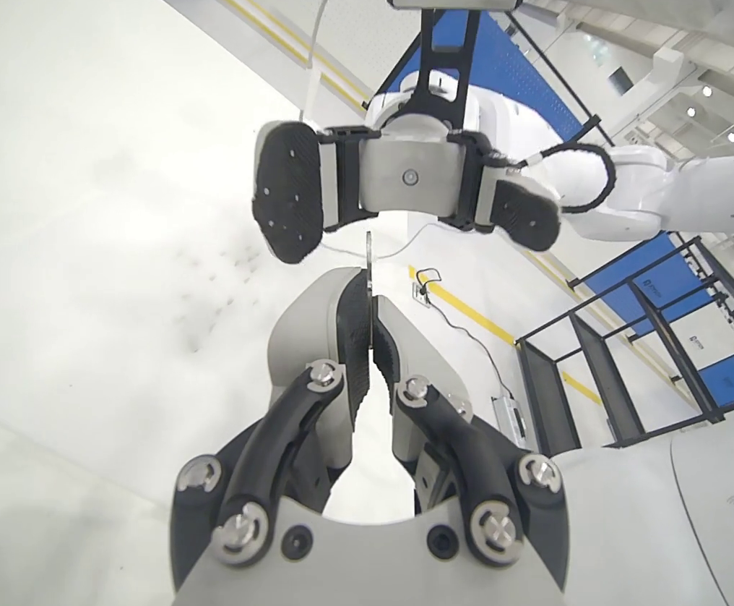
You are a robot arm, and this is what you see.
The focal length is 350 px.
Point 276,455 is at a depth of 7 centimetres.
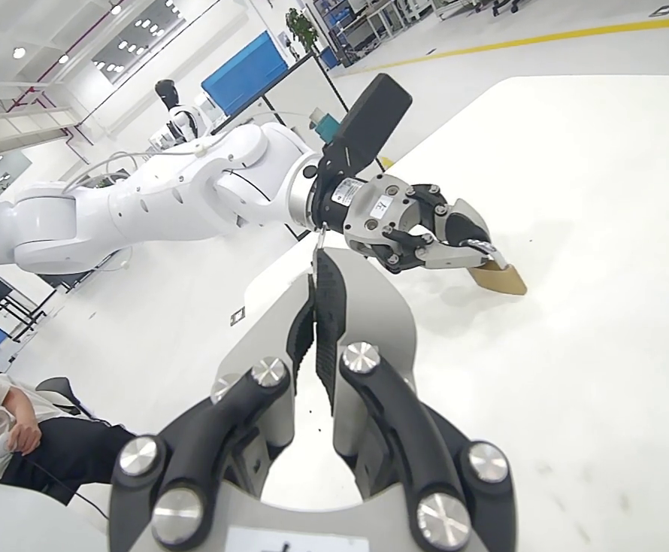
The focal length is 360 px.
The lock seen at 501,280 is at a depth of 31 centimetres.
